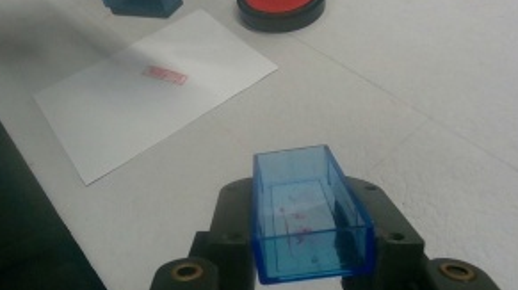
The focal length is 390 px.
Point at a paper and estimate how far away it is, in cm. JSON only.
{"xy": [129, 102], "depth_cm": 26.7}
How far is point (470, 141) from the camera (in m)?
0.218
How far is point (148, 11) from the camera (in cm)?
23.7
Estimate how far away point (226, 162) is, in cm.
22.9
